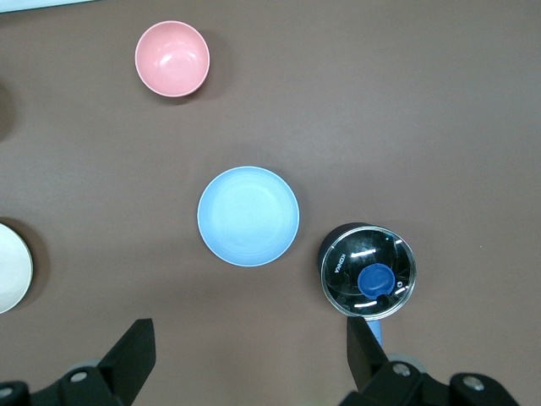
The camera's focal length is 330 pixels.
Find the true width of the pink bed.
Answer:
not in the image
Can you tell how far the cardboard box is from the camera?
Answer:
not in this picture
